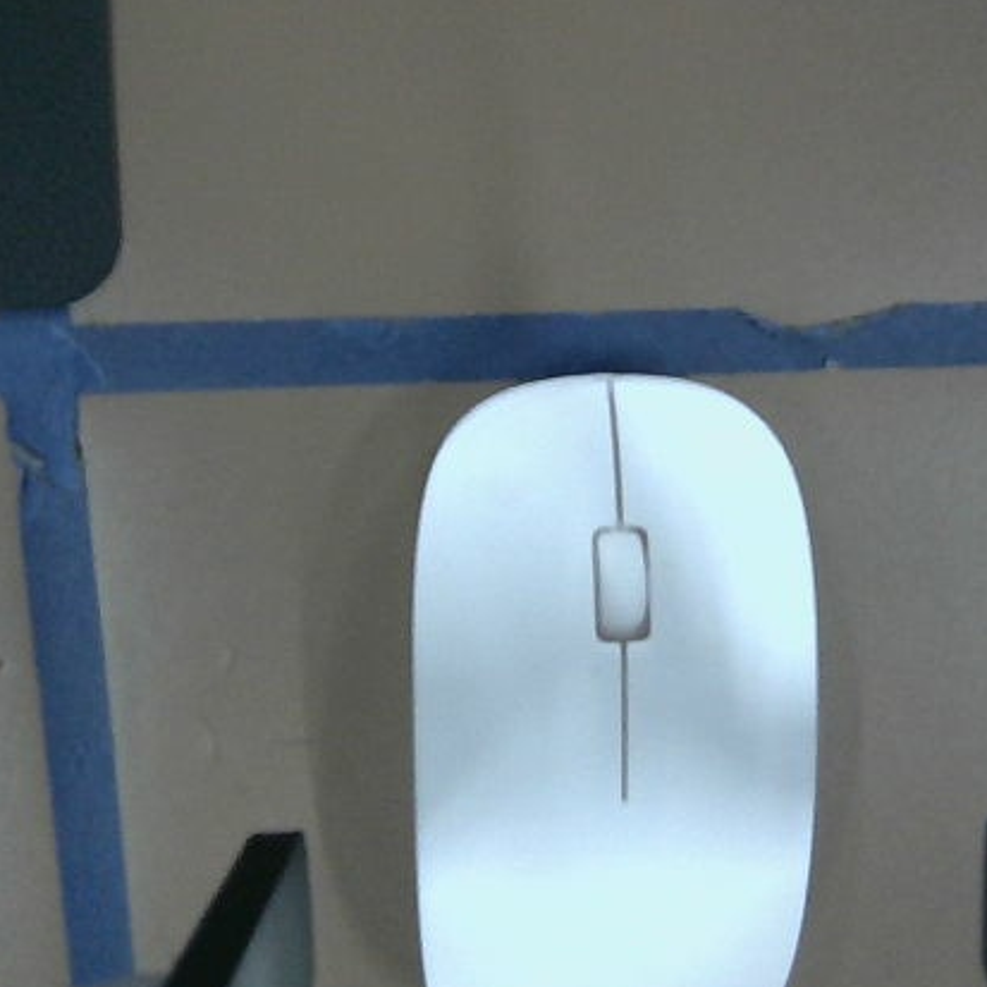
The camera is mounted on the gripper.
what sideways move puts the gripper in line with the mouse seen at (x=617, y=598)? Tell me briefly.

0.4 cm left, approximately.

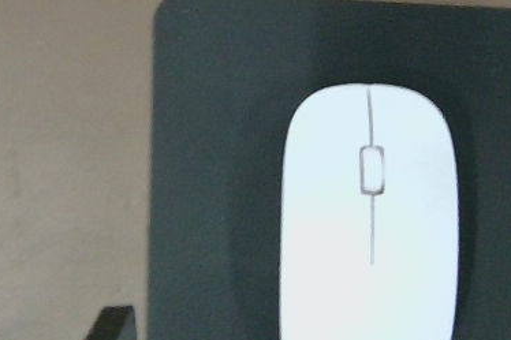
what sideways move puts the gripper in line with the mouse? Tell me briefly.

1.6 cm right, approximately.

